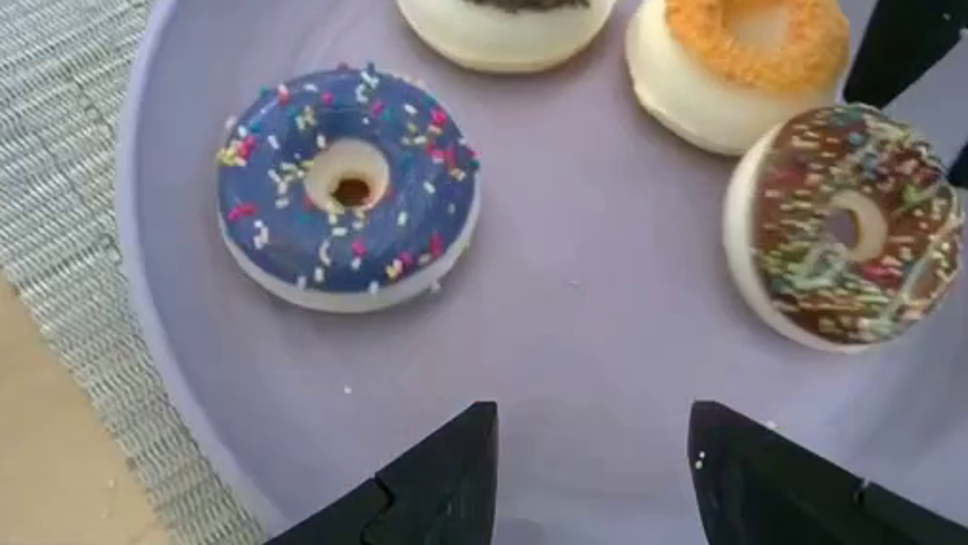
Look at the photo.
What side-to-side motion aligns the claw with the lilac plate seen at column 190, row 312, in inches? 2.5 left
Estimate how far from the lens the lilac plate seen at column 190, row 312 is. [inches] 4.0
